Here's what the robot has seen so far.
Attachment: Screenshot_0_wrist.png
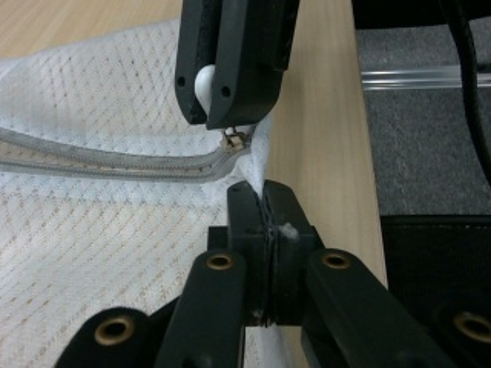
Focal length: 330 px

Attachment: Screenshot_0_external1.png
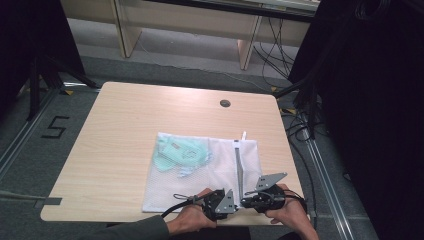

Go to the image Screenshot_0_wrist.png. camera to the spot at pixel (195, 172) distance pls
13.6 cm

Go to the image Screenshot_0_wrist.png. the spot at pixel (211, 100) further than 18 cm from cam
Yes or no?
no

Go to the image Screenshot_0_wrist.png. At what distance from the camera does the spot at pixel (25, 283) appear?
12.1 cm

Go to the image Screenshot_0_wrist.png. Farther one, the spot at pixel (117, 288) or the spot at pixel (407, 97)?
the spot at pixel (407, 97)

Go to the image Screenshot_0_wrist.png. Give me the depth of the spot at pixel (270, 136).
15.1 cm

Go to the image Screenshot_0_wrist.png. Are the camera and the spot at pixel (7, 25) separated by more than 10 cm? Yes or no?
yes

